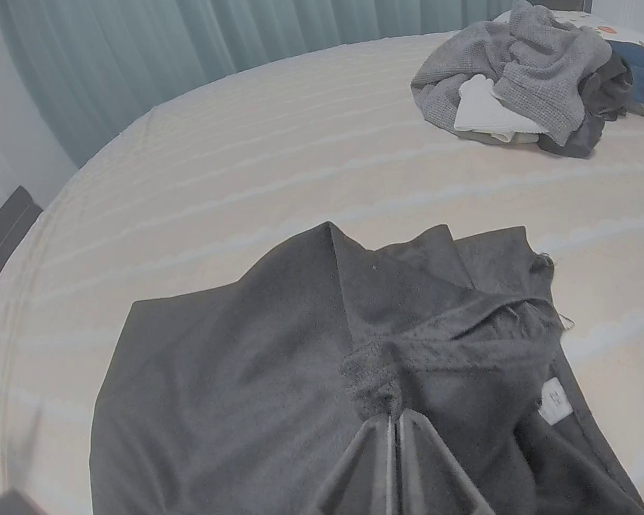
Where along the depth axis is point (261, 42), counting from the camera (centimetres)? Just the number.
122.2
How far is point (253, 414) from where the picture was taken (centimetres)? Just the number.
12.7
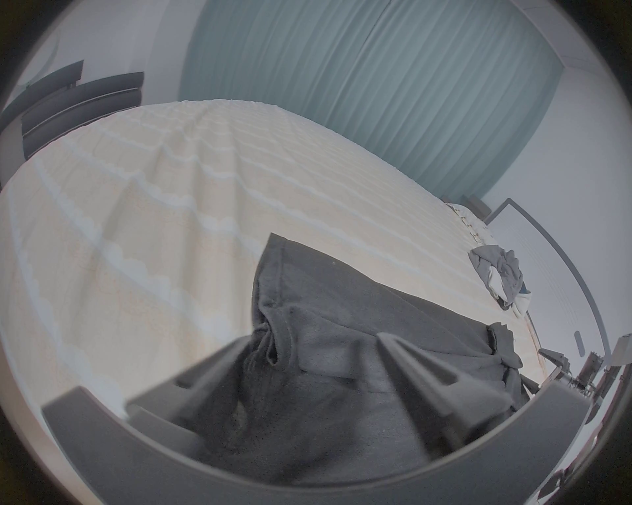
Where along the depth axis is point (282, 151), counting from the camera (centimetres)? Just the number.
32.6
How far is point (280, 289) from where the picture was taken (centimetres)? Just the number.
12.1
